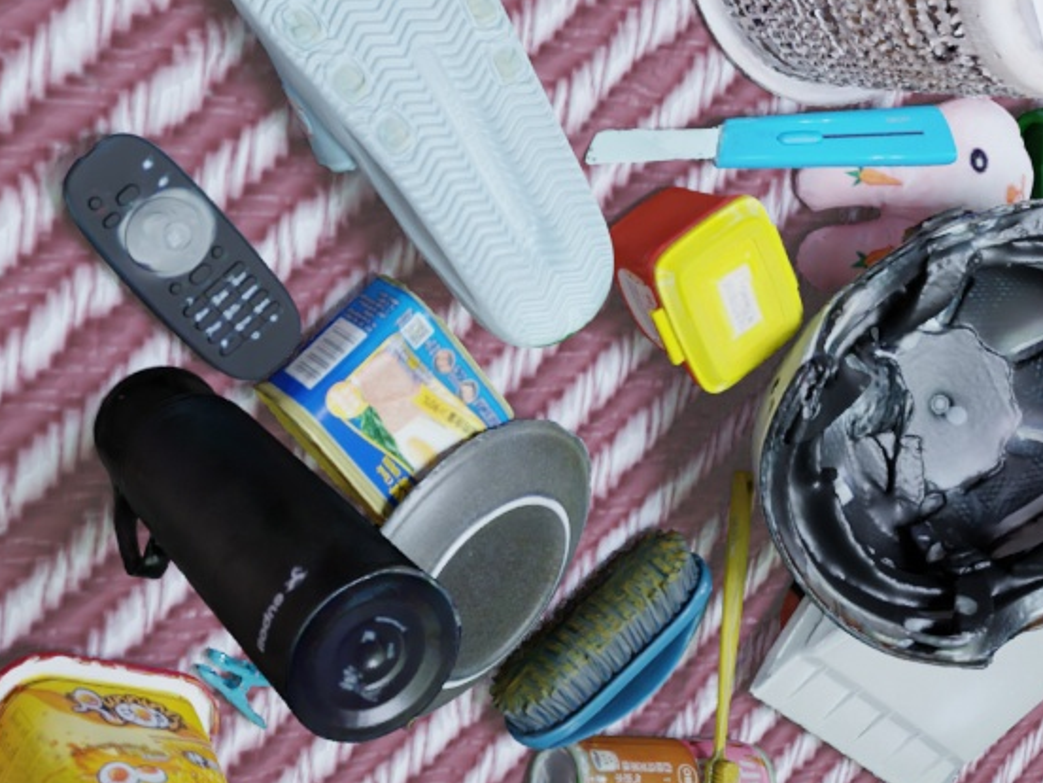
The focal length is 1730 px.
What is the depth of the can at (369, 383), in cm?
84.0
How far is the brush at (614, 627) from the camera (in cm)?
96.6
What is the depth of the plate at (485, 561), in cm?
88.1
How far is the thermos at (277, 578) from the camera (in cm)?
71.1
